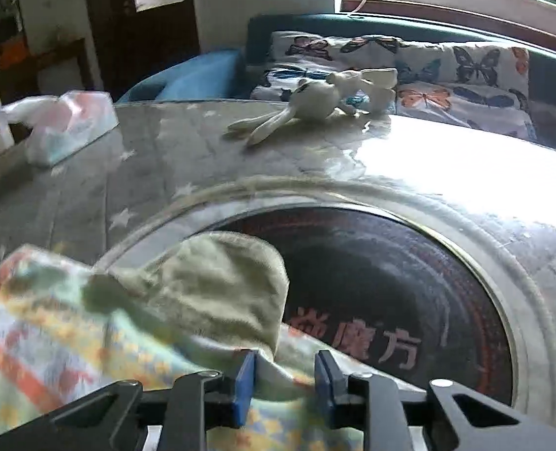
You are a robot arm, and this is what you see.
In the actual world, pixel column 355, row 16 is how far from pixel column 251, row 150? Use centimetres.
roughly 151.2 centimetres

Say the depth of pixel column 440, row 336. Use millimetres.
roughly 179 millimetres

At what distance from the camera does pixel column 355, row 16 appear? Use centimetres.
roughly 150.3 centimetres

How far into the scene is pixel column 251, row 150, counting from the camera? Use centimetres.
roughly 36.9 centimetres

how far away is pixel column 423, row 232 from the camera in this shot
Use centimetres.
roughly 25.0 centimetres

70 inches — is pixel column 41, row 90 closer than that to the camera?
no

